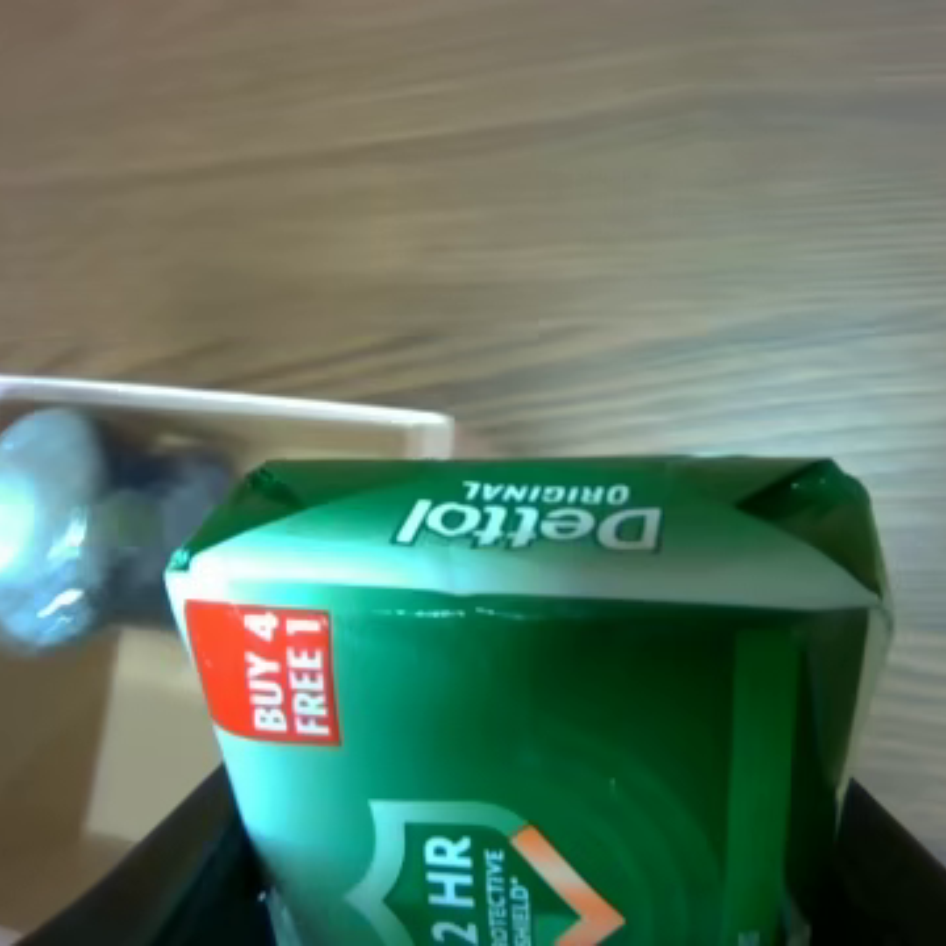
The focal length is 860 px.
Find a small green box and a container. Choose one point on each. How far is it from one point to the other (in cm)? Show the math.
Small green box: at (542, 653), depth ≈ 6.0 cm
Container: at (45, 750), depth ≈ 34.9 cm
Offset in the image plane ≈ 22.6 cm
Depth offset = 34.9 - 6.0 = 28.9 cm
Straight-line distance = √(offset in the image plane² + depth offset²) = √(22.6² + 28.9²) = 36.7 cm
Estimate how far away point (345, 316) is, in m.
0.385
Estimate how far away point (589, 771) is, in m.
0.063
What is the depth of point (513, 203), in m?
0.374
